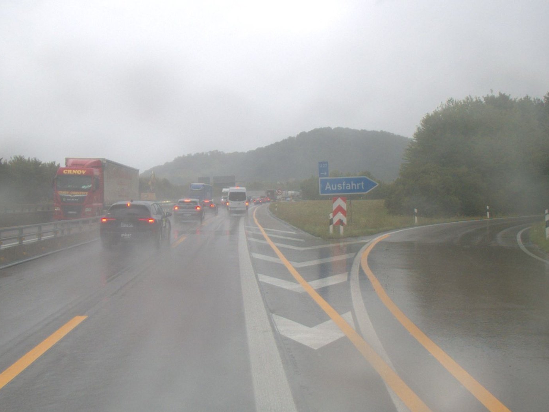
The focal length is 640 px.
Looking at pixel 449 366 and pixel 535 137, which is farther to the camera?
pixel 535 137

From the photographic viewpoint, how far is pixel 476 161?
6668 centimetres

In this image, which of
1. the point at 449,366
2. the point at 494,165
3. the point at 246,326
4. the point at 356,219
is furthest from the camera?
the point at 494,165

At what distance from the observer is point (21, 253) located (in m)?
15.1

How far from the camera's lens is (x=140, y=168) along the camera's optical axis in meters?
17.5

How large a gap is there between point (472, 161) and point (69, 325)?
63530mm

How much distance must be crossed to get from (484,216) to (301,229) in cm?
2853

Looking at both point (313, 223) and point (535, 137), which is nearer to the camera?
point (313, 223)

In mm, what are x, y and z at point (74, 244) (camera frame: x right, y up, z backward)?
(-6307, -1161, -19829)

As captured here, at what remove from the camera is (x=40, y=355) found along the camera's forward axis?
6.10 m

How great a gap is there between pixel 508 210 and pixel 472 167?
5461 mm

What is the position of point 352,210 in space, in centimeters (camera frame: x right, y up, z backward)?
(346, -20, -2868)

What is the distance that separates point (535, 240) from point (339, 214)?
8.08m

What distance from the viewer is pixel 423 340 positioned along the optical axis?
281 inches

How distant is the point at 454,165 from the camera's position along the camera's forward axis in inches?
2576

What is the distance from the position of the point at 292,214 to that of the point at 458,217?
23723 millimetres

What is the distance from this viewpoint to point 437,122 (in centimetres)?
6546

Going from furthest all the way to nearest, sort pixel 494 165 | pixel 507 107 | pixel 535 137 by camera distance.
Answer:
pixel 507 107 > pixel 535 137 > pixel 494 165

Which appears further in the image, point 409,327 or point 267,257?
point 267,257

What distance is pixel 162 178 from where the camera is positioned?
17647 millimetres

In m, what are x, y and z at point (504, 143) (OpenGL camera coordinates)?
(23.77, 6.22, -67.03)

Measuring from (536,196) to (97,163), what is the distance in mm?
48507

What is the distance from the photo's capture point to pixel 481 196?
60.1 metres
